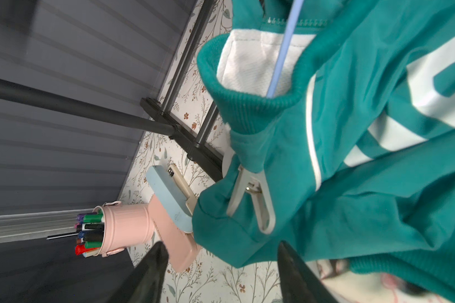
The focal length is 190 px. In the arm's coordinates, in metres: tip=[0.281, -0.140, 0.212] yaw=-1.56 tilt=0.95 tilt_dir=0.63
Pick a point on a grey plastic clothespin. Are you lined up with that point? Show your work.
Grey plastic clothespin: at (259, 191)
Spot straight below the gripper: (263, 235)
Gap right in the image ≈ 0.004 m
Gap up in the image ≈ 0.028 m
Image right, in the arm's axes = (cos(yaw), sin(yaw)) = (cos(-1.56), sin(-1.56)) = (0.011, -1.000)
Image up, in the arm's axes = (-sin(yaw), cos(yaw)) = (1.000, 0.011)
Move = gap right × image right + gap up × image up = 0.004 × (0.011, -1.000) + 0.028 × (1.000, 0.011) = (0.028, -0.004) m
New position = tip + move = (0.281, -0.140) + (0.028, -0.004) = (0.309, -0.144) m
Distance to move = √(0.028² + (-0.004)²) = 0.028 m
Lined up (within 0.02 m)? 0.028 ≥ 0.02, so no
